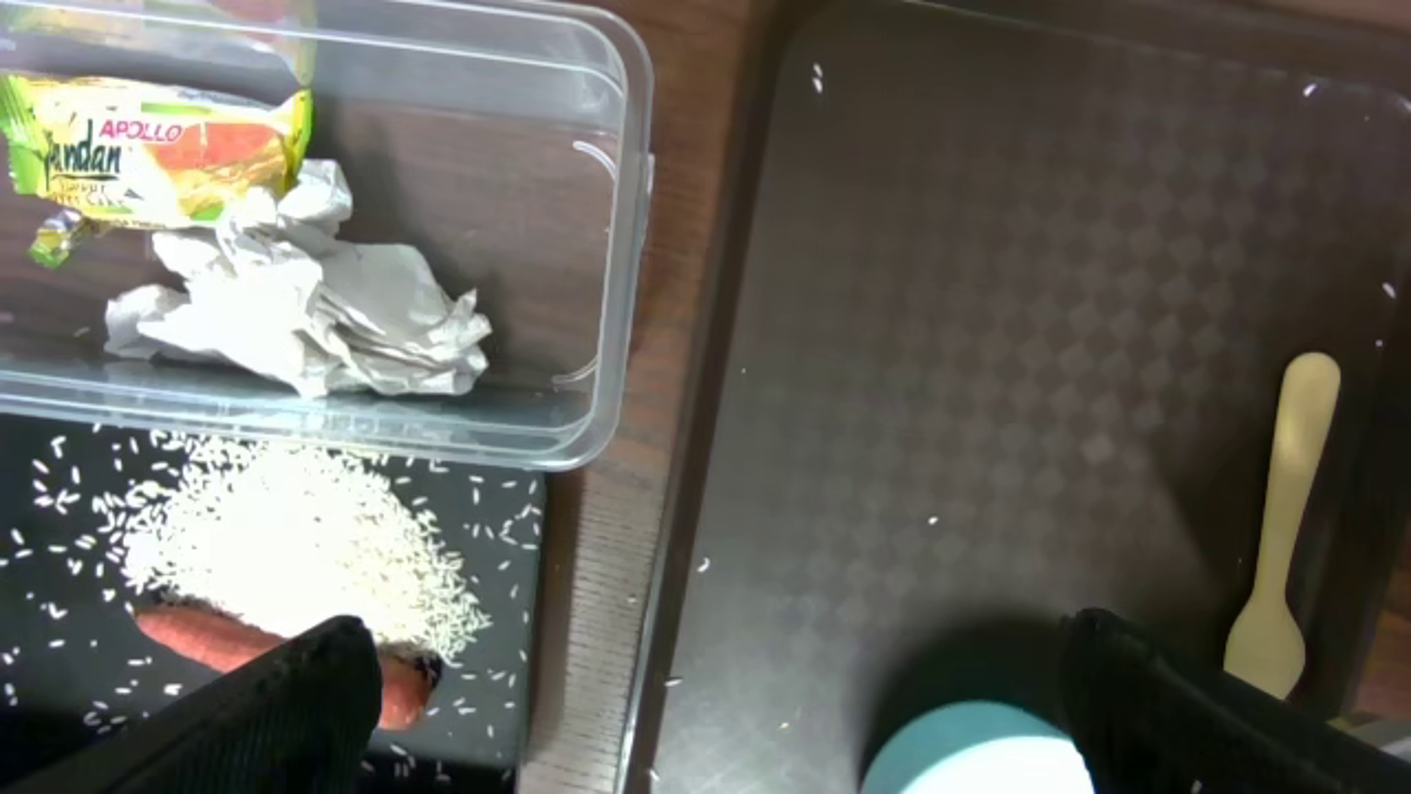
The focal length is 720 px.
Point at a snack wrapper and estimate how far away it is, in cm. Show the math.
Pixel: (144, 153)
Opposite edges: (147, 229), (156, 88)
Size in the image = sqrt((156 - 147)**2 + (229 - 88)**2) = 141 px
Actual size ~ 5.5 cm
Depth = focal length * actual size / size in the image = 720 * 5.5 / 141 = 28.1 cm
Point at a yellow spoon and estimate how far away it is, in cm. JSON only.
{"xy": [1262, 649], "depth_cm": 30.5}
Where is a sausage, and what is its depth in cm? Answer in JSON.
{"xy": [223, 642], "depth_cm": 30.9}
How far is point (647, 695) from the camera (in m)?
0.320
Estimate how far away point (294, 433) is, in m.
0.265
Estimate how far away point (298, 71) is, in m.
0.286
